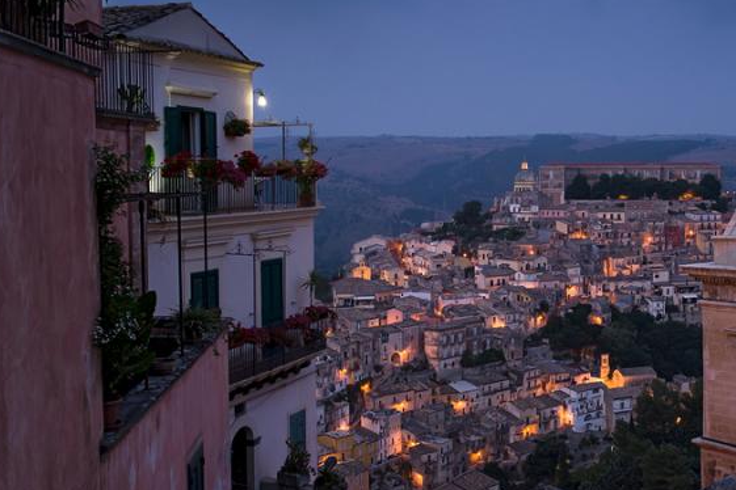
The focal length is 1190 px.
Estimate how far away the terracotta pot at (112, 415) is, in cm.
539.1
